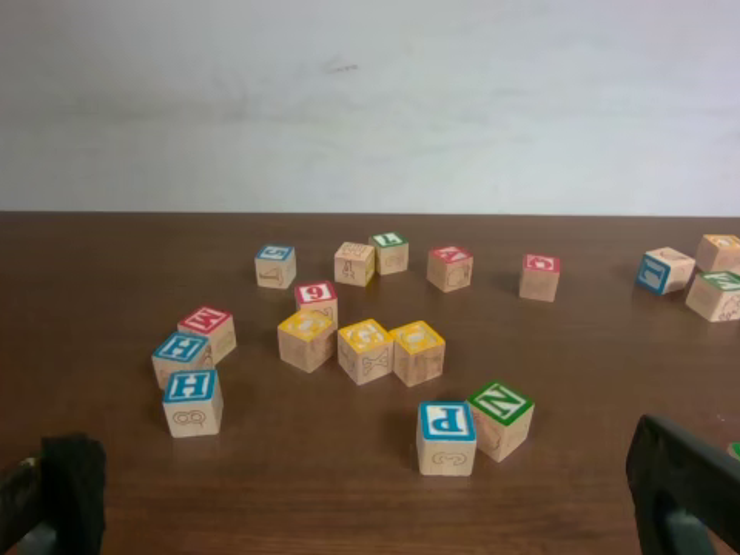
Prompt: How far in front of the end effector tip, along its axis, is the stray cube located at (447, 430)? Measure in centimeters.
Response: Approx. 14.4 cm.

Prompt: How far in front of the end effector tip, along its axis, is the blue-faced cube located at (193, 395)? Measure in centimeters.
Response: Approx. 17.3 cm.

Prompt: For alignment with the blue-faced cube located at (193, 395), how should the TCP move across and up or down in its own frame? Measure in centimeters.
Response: 9.6 cm left; 12.7 cm down.

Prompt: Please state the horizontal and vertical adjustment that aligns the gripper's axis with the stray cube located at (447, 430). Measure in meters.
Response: 0.055 m right; 0.128 m down.

